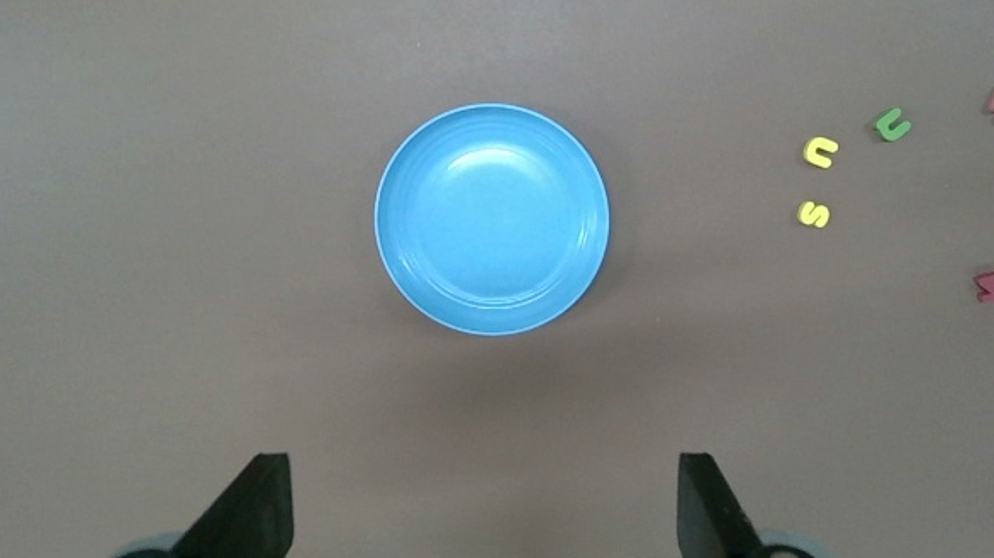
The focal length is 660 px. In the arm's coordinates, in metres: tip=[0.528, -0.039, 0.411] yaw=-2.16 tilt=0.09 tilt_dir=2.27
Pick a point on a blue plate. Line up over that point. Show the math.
Blue plate: pixel (491, 202)
Where the gripper would land: (527, 209)
Offset right in the picture ≈ -0.031 m
Offset up in the picture ≈ 0.006 m
Picture right, in the arm's axes = (cos(yaw), sin(yaw)) = (cos(-2.16), sin(-2.16)) = (-0.556, -0.831)
Picture up, in the arm's axes = (-sin(yaw), cos(yaw)) = (0.831, -0.556)
Move = offset right * picture right + offset up * picture up = -0.031 * (-0.556, -0.831) + 0.006 * (0.831, -0.556) = (0.022, 0.022) m
Goal = tip + move = (0.528, -0.039) + (0.022, 0.022) = (0.550, -0.017) m
Length of the move = sqrt(0.022^2 + 0.022^2) = 0.031 m
Lined up before moving (within 0.02 m)? 0.031 >= 0.02, so no
